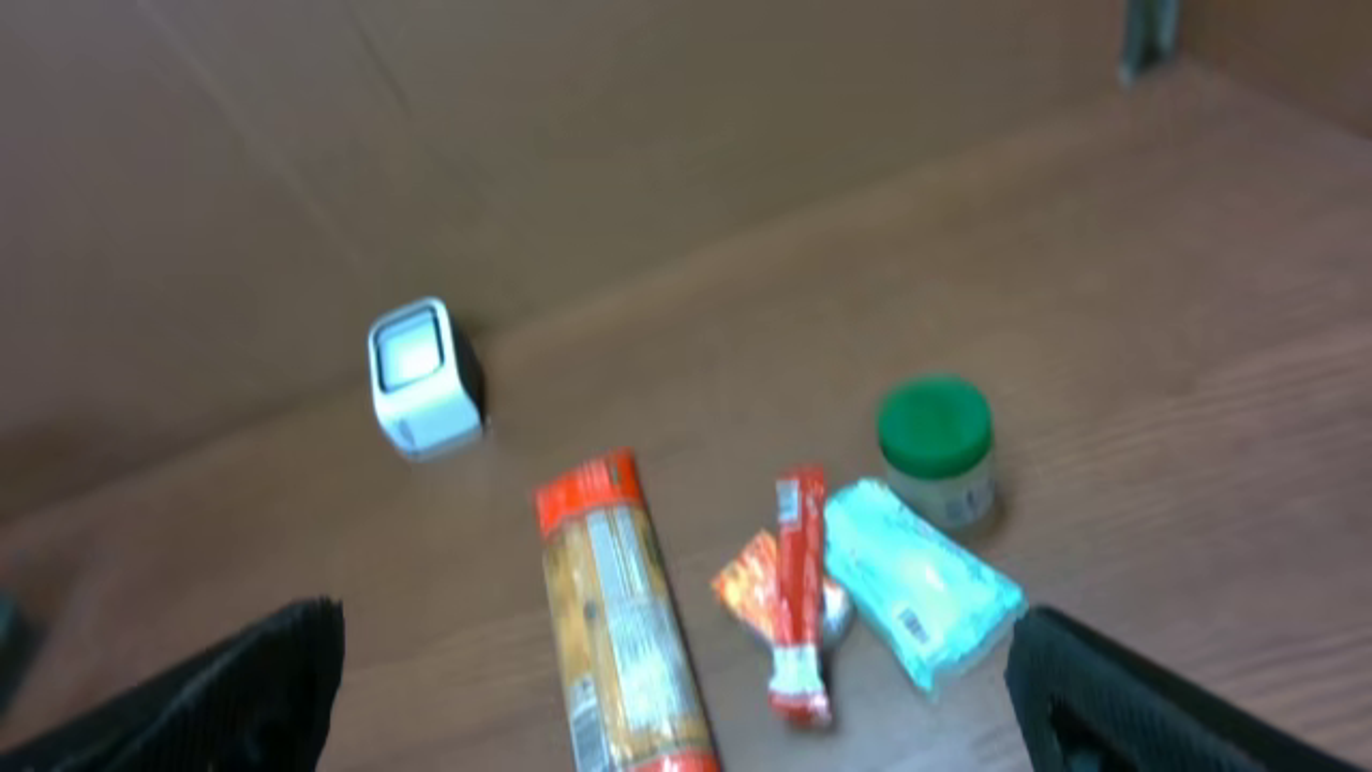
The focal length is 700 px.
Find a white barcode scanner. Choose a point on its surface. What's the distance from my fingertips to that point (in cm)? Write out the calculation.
Where the fingertips would meet: pixel (678, 638), depth ≈ 9.5 cm
White barcode scanner: pixel (425, 367), depth ≈ 66.9 cm
Ahead = object depth - fingertip depth = 66.9 - 9.5 = 57.4 cm
Right of the fingertips ≈ -24.5 cm
Down from the fingertips ≈ -5.0 cm
Distance = √(ahead² + right² + down²) = √(57.4² + (-24.5)² + (-5.0)²) = 62.6 cm
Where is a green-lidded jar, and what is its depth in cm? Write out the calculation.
Location: (935, 436)
Edge pixels: (931, 376), (942, 525)
Size in the image = √((942 - 931)² + (525 - 376)²) = 149 px
Physical size ≈ 9.2 cm
Depth = focal length · physical size / size in the image = 700 · 9.2 / 149 = 43.2 cm
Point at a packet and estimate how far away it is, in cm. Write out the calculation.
Location: (940, 603)
Edge pixels: (864, 617), (947, 539)
Size in the image = √((947 - 864)² + (617 - 539)²) = 114 px
Physical size ≈ 6.8 cm
Depth = focal length · physical size / size in the image = 700 · 6.8 / 114 = 41.8 cm
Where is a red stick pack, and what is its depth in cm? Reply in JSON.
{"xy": [798, 693], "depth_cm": 37.9}
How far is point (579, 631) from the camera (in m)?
0.454
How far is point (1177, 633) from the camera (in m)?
0.363
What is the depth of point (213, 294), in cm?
73.1
